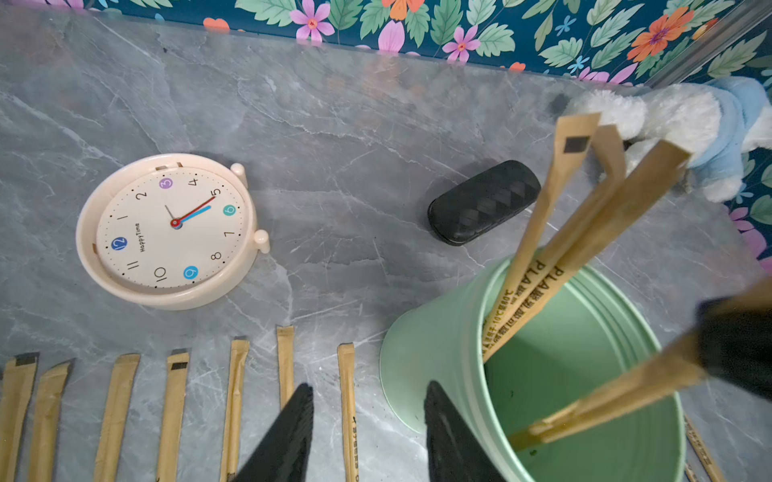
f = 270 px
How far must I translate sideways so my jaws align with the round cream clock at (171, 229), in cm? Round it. left 17 cm
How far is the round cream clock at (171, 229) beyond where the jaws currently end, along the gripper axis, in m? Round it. 0.14 m
